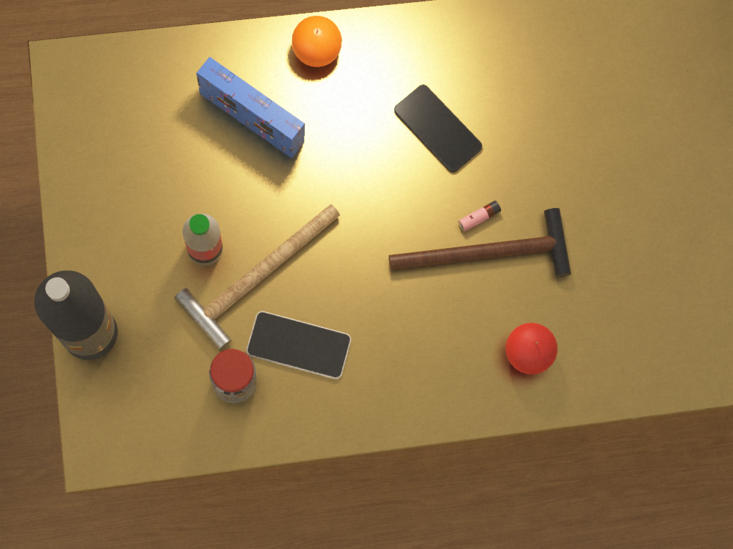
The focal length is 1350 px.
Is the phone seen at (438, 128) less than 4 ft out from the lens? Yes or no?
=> no
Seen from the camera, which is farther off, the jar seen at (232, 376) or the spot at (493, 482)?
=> the spot at (493, 482)
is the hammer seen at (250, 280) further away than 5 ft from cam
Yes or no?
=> yes
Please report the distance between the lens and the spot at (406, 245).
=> roughly 7.2 ft
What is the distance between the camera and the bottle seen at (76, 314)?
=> roughly 6.2 ft
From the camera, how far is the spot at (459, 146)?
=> roughly 7.3 ft
